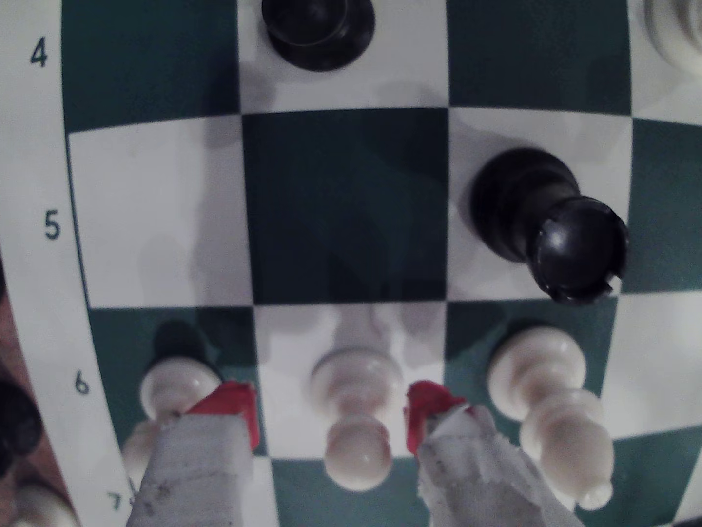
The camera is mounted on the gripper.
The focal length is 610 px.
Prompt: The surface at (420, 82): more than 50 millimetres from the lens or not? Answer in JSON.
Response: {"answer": true}

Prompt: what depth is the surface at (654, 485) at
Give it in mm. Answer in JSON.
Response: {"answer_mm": 133}

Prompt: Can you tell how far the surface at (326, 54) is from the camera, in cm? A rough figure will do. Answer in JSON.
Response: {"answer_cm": 10}

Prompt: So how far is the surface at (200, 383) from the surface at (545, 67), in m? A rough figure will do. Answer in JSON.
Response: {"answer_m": 0.09}

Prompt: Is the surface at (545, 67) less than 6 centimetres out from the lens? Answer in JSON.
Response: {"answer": false}

